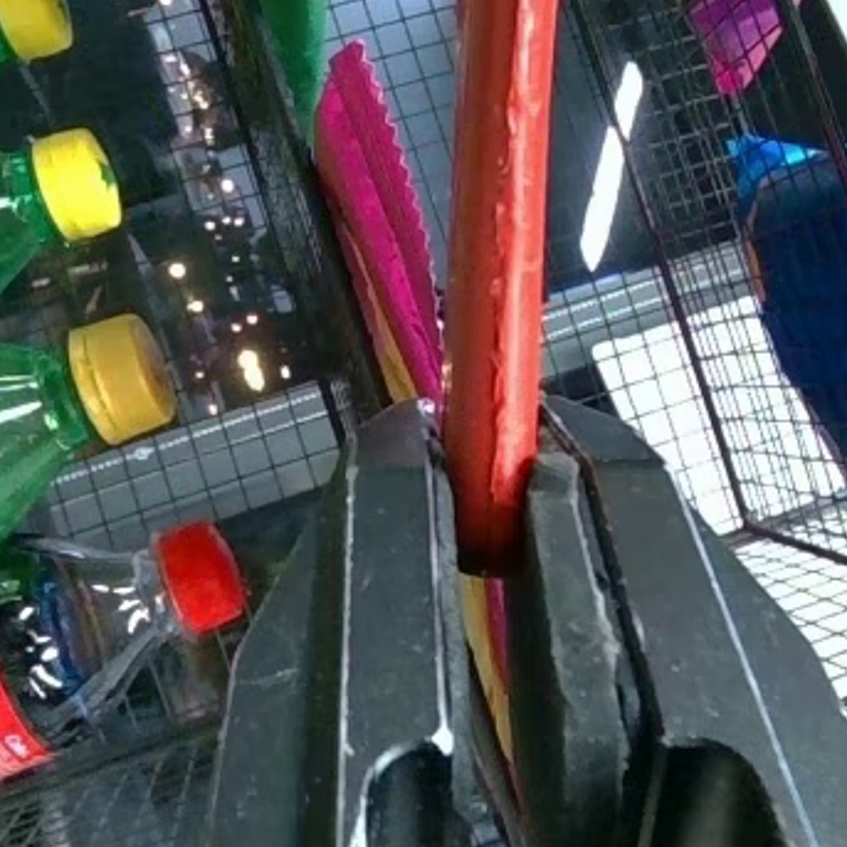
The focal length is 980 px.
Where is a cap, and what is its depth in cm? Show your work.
Position in the image: (75, 179)
Endpoints: (59, 134), (93, 234)
Size in the image = sqrt((93 - 59)^2 + (234 - 134)^2) = 106 px
Actual size: about 2.9 cm
Distance = focal length * actual size / size in the image = 980 * 2.9 / 106 = 26.8 cm
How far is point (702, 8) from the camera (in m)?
0.303
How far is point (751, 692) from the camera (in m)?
0.062
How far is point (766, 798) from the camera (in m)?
0.056
